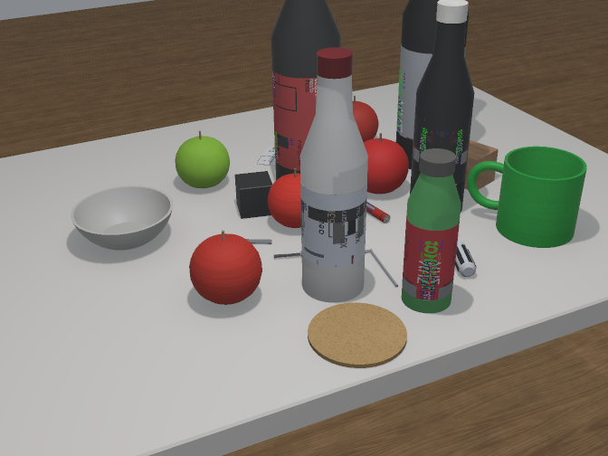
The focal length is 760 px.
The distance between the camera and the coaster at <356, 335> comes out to 66.8 centimeters.
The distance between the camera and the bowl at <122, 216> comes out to 84.7 centimeters.
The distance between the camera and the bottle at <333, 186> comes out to 65.4 centimeters.
